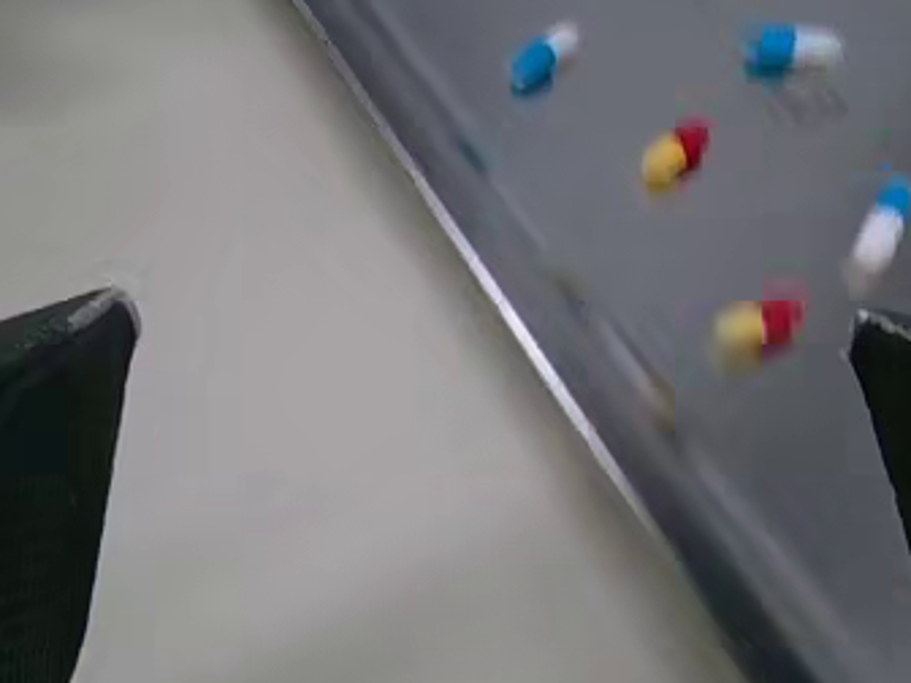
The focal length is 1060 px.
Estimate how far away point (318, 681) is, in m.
0.182
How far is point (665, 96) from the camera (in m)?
0.255
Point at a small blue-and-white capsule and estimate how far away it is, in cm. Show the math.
Location: (882, 231)
Edge pixels: (854, 289), (907, 182)
Size in the image = sqrt((907 - 854)^2 + (289 - 182)^2) = 119 px
Physical size ≈ 2.6 cm
Depth = focal length * physical size / size in the image = 1060 * 2.6 / 119 = 23.2 cm
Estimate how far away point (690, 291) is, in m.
0.223
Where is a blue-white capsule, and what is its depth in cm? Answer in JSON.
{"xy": [538, 60], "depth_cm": 25.5}
